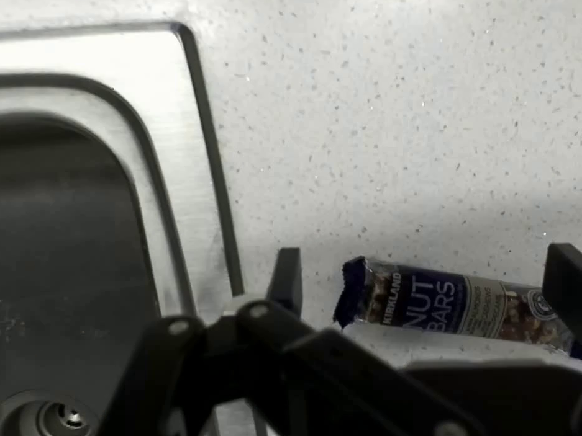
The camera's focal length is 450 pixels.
Tell me which of the spot at pixel (460,234) and the spot at pixel (297,344) sits nearer to the lens. spot at pixel (297,344)
Quick one: depth of the bar seen at (451,306) in cm? Digits only. 24.5
How far into the scene is the spot at pixel (255,42), counting from the camera in cm? Digits only. 24.1
Is the spot at pixel (468,98) more distant from the camera than 60 cm? nope
Please report the distance between the lens and the spot at pixel (523,198). (Unit: cm) Digits only. 25.2
